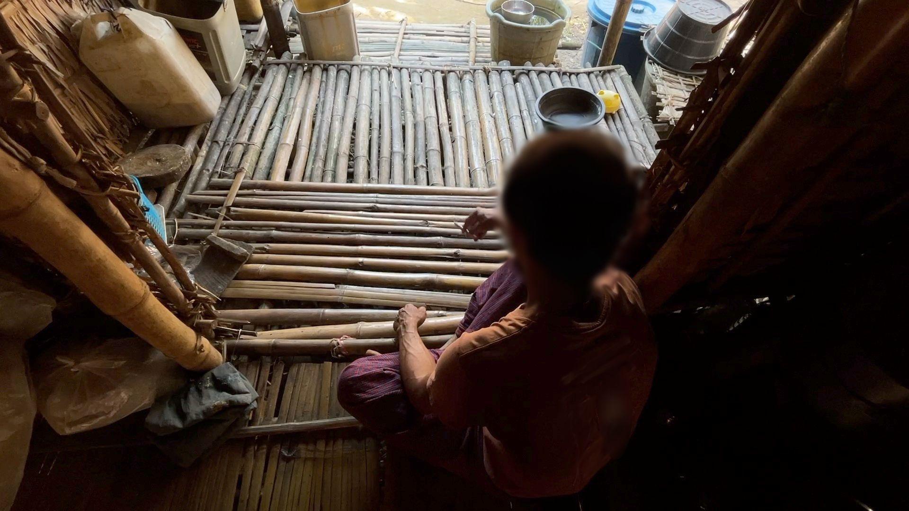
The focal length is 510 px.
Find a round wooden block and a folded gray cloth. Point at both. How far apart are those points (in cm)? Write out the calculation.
Round wooden block: at (157, 164), depth ≈ 203.2 cm
Folded gray cloth: at (202, 414), depth ≈ 140.6 cm
Difference across the image ≈ 93.4 cm
Depth difference = 203.2 - 140.6 = 62.6 cm
Straight-line distance = √(difference across the image² + depth difference²) = √(93.4² + 62.6²) = 112.4 cm
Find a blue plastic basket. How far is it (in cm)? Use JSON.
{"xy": [150, 210], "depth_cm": 158.8}
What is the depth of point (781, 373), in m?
1.242
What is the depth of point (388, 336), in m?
1.663
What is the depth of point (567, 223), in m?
0.412
